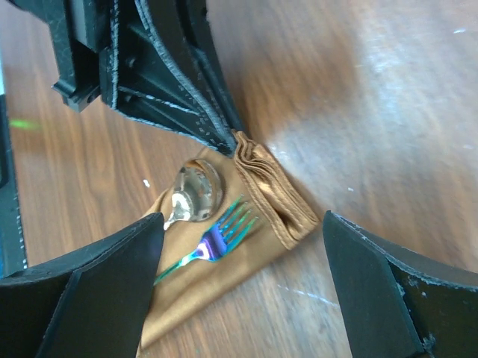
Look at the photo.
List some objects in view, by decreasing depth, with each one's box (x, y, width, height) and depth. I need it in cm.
iridescent fork: [154, 195, 104, 91], 19.4 cm
silver spoon: [164, 159, 59, 71], 19.4 cm

